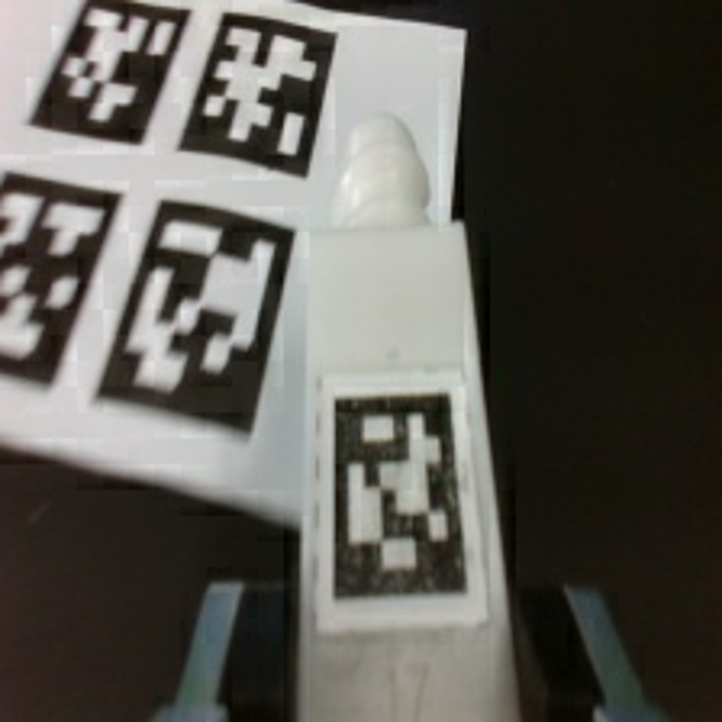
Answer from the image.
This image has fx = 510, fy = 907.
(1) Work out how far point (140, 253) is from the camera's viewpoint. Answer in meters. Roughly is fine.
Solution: 0.17 meters
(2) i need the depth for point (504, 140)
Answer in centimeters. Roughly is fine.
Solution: 18 centimeters
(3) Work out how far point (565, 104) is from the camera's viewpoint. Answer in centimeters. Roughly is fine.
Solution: 19 centimeters
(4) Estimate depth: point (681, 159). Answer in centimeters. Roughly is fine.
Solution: 17 centimeters
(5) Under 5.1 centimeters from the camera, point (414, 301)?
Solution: no
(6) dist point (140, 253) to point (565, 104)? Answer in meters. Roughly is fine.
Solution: 0.15 meters
